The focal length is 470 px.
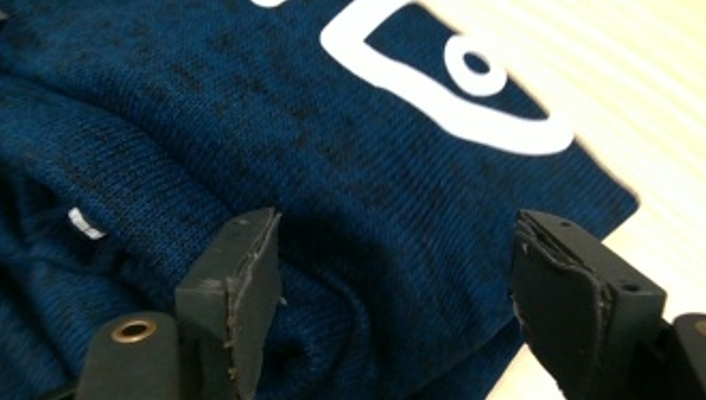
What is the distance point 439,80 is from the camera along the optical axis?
16.0cm

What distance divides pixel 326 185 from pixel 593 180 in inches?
4.42

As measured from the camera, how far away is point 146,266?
0.094 m

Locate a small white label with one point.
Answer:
(86, 223)

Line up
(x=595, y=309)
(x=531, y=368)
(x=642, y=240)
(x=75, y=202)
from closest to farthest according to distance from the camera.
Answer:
(x=595, y=309) → (x=75, y=202) → (x=531, y=368) → (x=642, y=240)

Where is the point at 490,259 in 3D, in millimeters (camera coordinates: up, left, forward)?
(-16, -37, 125)

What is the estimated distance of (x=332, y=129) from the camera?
0.436ft

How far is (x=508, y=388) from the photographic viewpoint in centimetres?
13.9

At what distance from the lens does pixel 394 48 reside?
0.522ft

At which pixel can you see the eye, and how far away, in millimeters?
(493, 82), 172 millimeters

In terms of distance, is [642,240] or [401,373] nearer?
[401,373]

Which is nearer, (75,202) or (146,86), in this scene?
(75,202)

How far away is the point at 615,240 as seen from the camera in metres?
0.167

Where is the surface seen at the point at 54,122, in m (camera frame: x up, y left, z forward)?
(0.019, 0.075, 0.118)

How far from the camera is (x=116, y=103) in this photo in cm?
12.4

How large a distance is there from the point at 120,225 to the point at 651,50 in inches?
9.00

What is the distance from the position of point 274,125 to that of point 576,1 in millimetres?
172

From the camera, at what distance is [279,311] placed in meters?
0.099

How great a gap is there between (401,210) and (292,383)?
0.174 feet
